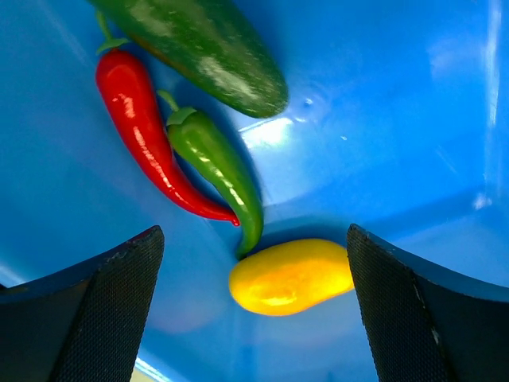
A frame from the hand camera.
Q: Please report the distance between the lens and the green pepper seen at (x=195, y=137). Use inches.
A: around 8.0 in
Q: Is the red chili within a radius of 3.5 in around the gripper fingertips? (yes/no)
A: no
